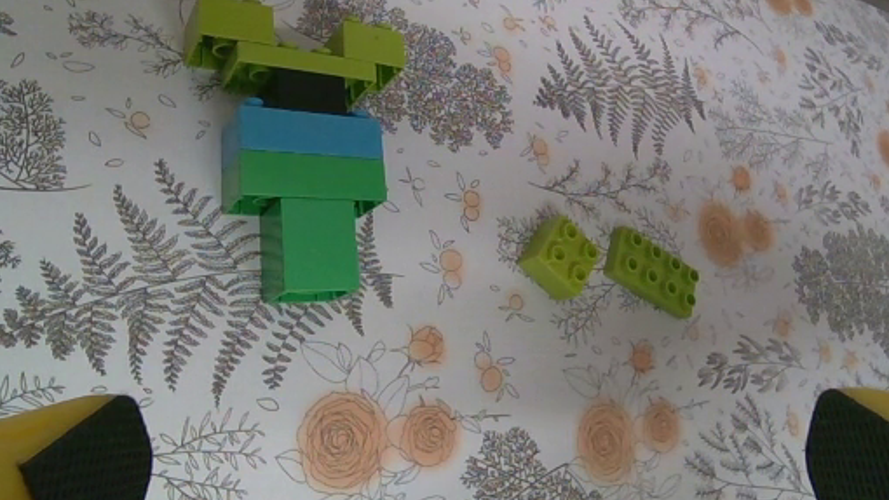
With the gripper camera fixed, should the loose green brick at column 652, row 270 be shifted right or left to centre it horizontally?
left

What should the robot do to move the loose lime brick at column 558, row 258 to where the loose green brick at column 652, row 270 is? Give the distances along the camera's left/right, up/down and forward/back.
right: 2.4 in, down: 0.5 in and forward: 1.6 in

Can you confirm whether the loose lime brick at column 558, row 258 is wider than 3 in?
no

